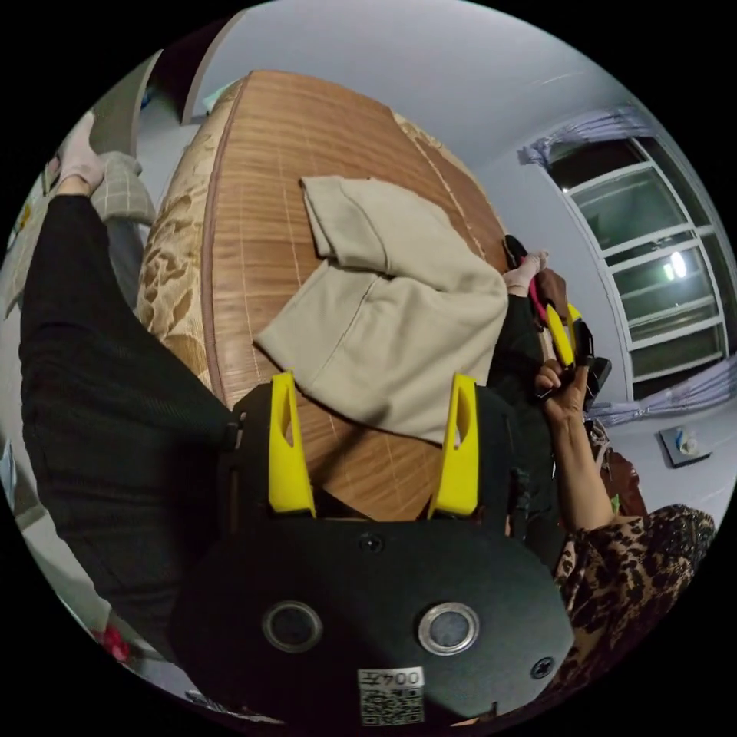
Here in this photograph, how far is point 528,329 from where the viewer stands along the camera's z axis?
0.55m

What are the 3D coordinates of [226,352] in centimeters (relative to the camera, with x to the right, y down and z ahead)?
(-15.2, -2.5, 19.8)

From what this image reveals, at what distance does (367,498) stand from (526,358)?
0.49 meters

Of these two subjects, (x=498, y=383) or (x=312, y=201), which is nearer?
(x=312, y=201)

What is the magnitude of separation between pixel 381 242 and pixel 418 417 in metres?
0.26

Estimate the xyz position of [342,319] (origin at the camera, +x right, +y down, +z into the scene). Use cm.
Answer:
(-3.7, -7.2, 26.8)

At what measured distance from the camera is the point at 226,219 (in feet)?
0.66

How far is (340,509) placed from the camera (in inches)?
9.51

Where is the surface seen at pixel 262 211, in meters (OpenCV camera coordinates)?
(-0.154, -0.234, 0.231)

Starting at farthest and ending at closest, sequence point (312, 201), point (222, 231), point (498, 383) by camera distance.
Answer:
point (498, 383) > point (312, 201) > point (222, 231)

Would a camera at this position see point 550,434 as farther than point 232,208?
Yes

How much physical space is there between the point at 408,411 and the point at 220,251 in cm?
32.0

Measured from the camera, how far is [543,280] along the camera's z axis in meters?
0.71

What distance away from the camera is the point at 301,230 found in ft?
0.88

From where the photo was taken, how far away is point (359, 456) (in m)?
0.27

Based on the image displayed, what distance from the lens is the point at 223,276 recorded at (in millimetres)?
199

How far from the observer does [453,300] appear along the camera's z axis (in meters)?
0.32

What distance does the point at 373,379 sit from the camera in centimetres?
26.5

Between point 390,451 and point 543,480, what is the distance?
298 mm

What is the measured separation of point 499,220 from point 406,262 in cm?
152.5

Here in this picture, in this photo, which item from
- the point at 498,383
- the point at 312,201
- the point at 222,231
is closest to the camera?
the point at 222,231

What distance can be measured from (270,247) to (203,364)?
171 mm

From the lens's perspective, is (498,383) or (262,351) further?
(498,383)
